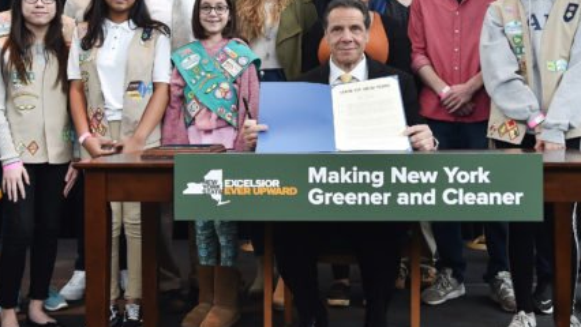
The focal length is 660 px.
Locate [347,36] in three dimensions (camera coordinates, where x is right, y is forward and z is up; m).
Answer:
(0.21, 2.36, 0.46)

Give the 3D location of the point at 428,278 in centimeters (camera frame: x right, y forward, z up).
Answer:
(69, 325, -57)

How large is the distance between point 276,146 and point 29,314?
5.12ft

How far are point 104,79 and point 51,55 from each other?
8.8 inches

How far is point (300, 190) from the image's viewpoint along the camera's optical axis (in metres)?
1.59

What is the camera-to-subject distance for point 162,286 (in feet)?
10.1

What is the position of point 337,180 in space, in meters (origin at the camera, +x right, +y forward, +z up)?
(0.11, 1.58, -0.04)

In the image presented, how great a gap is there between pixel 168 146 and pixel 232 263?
74 cm

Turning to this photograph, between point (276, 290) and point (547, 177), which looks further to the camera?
point (276, 290)

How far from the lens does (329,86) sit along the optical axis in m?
1.90

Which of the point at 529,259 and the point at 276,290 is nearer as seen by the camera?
the point at 529,259

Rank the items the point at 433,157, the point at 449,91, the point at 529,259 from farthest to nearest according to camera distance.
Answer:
1. the point at 449,91
2. the point at 529,259
3. the point at 433,157

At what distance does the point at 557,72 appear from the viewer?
230cm

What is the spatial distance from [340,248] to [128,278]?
88cm

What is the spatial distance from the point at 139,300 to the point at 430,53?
64.4 inches

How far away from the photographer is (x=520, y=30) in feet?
7.79

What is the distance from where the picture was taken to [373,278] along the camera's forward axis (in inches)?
91.6

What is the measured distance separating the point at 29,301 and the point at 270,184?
1679 mm

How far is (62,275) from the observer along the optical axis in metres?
3.77

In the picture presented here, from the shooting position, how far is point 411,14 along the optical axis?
2.99 meters

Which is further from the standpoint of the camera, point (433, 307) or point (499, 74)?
point (433, 307)

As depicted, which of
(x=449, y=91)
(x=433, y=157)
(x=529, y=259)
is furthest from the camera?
(x=449, y=91)

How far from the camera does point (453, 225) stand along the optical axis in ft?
10.4
